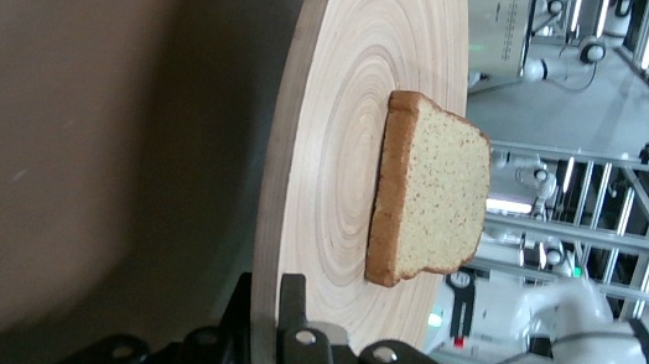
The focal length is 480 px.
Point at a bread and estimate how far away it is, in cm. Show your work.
Position in the image: (429, 211)
Edge pixels: (420, 270), (444, 110)
Apparent size = sqrt((444 - 420)^2 + (270 - 110)^2) = 162 px
Actual size ≈ 9.4 cm
Depth = focal length * actual size / apparent size = 480 * 9.4 / 162 = 27.9 cm
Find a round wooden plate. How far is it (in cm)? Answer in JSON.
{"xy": [383, 21], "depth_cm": 23.9}
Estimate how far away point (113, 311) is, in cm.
15.1
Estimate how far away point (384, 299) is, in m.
0.28
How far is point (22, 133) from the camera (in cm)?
11.3
